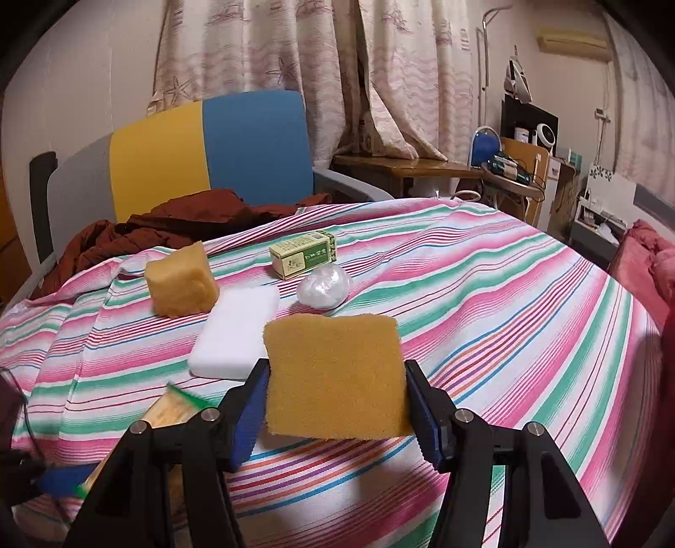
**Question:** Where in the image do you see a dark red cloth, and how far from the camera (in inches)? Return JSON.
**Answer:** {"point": [182, 224], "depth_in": 16}

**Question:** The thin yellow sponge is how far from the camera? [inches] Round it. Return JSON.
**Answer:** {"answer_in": 4}

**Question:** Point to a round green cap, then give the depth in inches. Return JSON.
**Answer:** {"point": null, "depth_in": null}

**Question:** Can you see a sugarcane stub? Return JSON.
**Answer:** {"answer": false}

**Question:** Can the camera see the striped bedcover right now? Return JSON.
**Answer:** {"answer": true}

